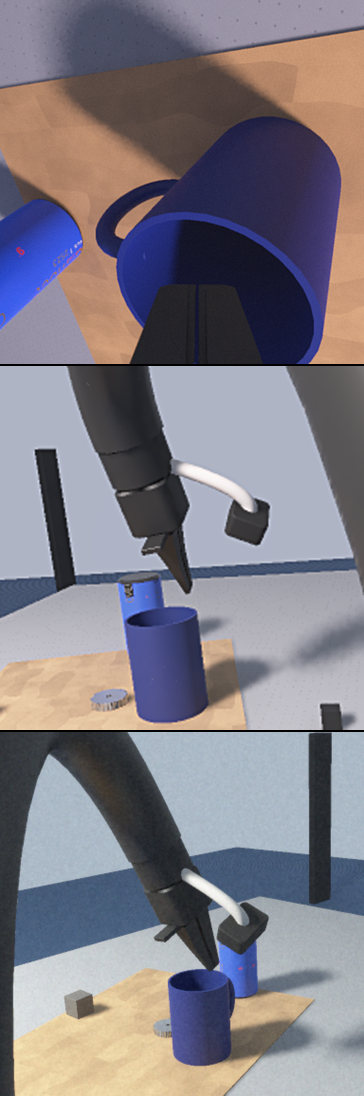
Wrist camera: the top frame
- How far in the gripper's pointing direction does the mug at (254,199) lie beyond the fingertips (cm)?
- around 4.3 cm
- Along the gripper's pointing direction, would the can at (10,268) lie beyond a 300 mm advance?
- no
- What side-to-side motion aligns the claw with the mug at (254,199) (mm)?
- right: 20 mm
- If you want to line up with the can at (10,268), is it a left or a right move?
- left
